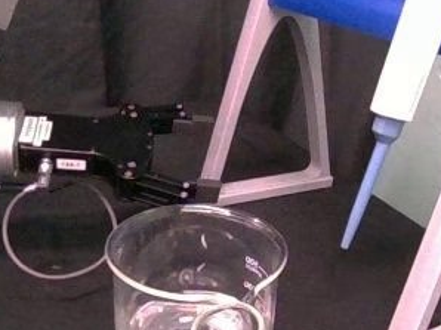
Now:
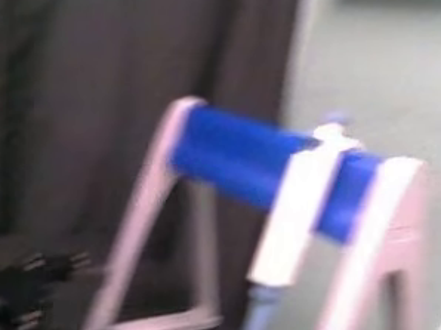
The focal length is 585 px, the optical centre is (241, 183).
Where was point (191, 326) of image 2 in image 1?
[305, 185]
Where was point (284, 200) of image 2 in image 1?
[408, 12]
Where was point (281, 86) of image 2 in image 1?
out of view
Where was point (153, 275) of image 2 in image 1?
[264, 138]
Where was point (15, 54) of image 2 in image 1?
out of view
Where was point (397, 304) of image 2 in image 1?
out of view
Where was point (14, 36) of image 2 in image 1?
out of view
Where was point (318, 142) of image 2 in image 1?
out of view
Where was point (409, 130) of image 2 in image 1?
out of view
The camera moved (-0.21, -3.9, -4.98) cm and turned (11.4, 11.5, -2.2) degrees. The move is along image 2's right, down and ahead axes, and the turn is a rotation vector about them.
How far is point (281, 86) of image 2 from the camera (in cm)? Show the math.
In image 1: out of view, so can't triangulate
Depth ≈ 109.1 cm
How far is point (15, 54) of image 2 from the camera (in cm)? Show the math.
In image 1: out of view, so can't triangulate
Depth ≈ 85.8 cm
